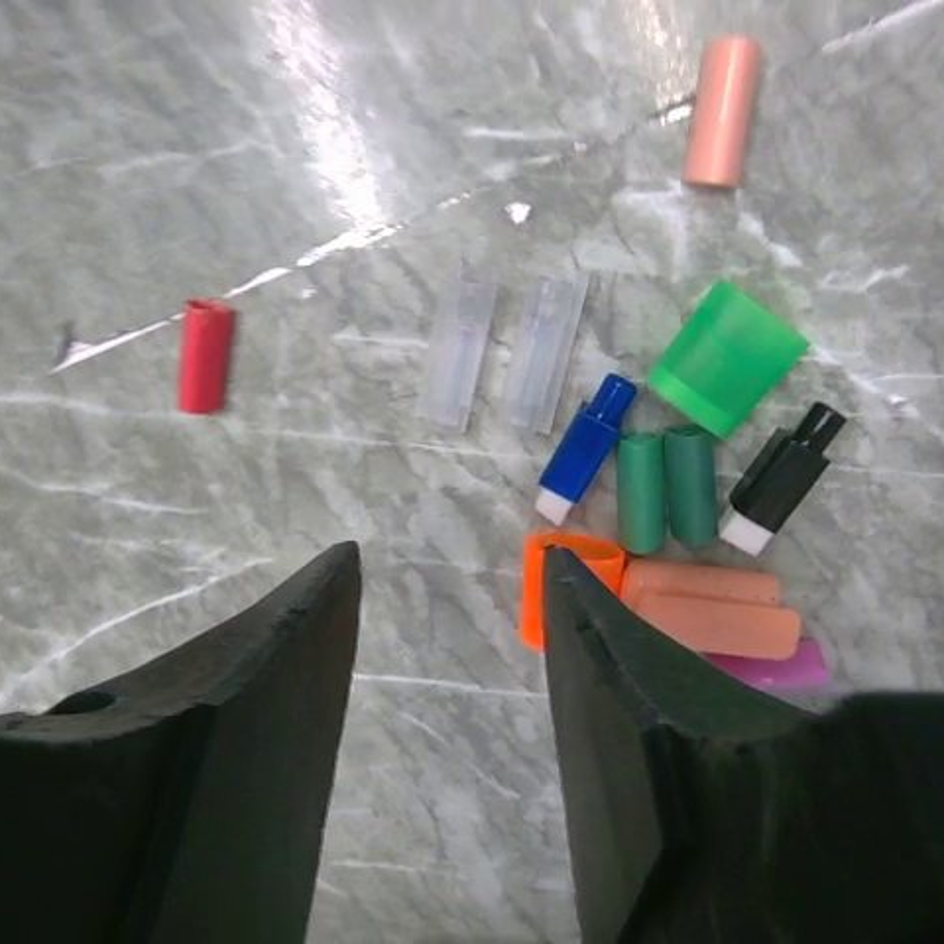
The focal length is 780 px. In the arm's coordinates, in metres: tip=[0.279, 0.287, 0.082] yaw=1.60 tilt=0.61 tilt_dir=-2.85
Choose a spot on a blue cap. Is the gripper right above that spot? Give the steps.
Blue cap: pixel (592, 433)
Going straight down, the gripper lands at: (503, 464)
Gap right in the picture ≈ 0.024 m
Gap up in the picture ≈ 0.013 m
Picture right, in the arm's axes = (cos(yaw), sin(yaw)) = (cos(1.60), sin(1.60)) = (-0.029, 1.000)
Picture up, in the arm's axes = (-sin(yaw), cos(yaw)) = (-1.000, -0.029)
Move = gap right × picture right + gap up × picture up = 0.024 × (-0.029, 1.000) + 0.013 × (-1.000, -0.029) = (-0.014, 0.024) m
New position = tip + move = (0.279, 0.287) + (-0.014, 0.024) = (0.265, 0.311) m
Length of the move = √((-0.014)² + 0.024²) = 0.028 m
Lined up (within 0.02 m)? 0.028 ≥ 0.02, so no
